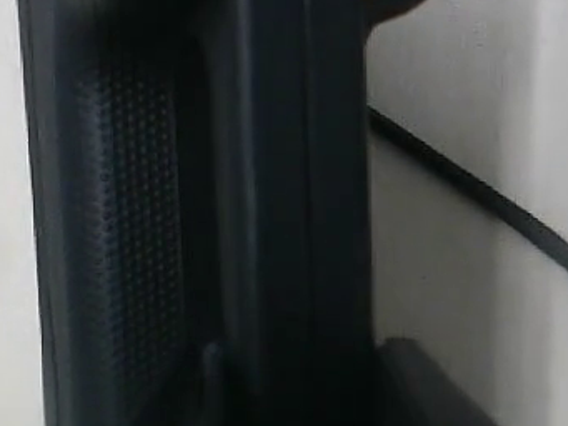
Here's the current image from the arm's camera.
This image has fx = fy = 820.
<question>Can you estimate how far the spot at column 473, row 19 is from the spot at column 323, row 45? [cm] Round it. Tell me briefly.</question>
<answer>Best guess: 18 centimetres.</answer>
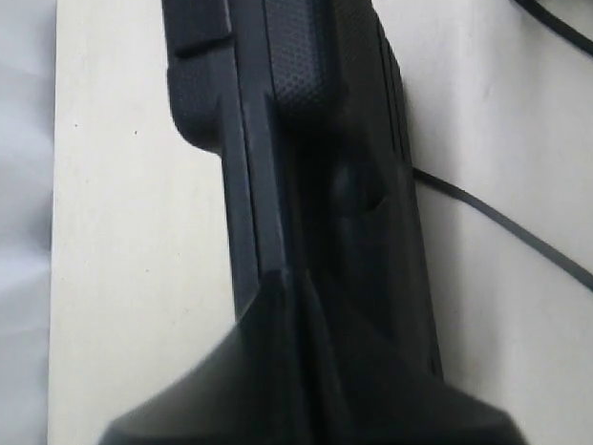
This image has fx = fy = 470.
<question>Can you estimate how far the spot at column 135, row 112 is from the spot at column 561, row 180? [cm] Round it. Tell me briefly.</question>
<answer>Best guess: 34 centimetres.</answer>
